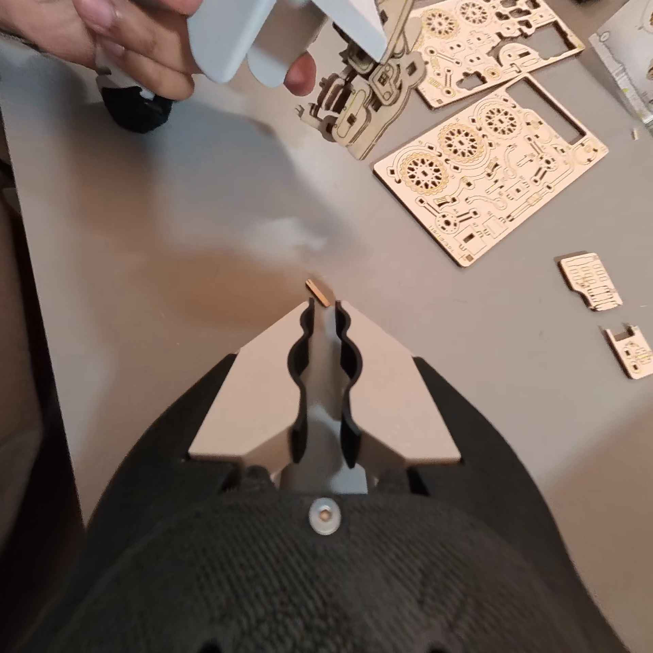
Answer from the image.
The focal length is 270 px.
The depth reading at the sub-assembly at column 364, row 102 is 107 millimeters.
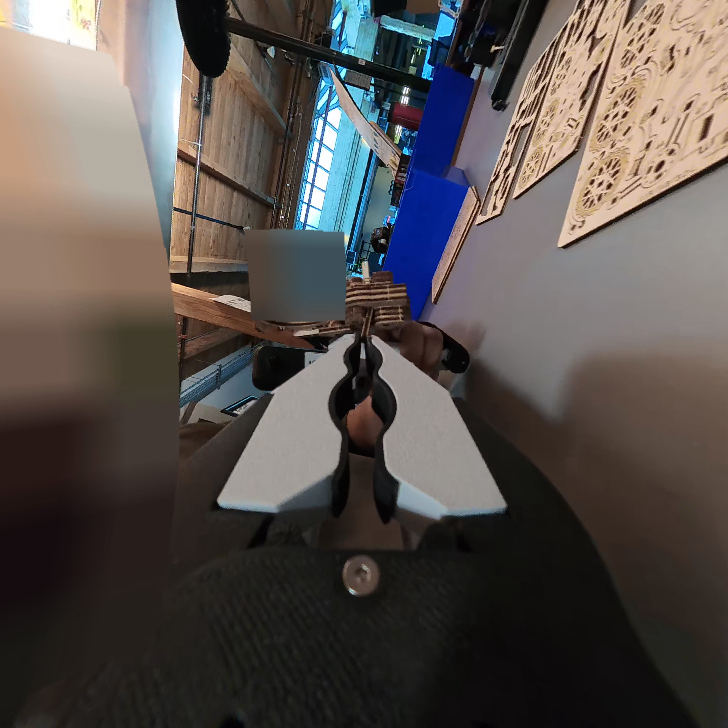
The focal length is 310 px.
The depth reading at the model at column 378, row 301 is 155 millimeters.
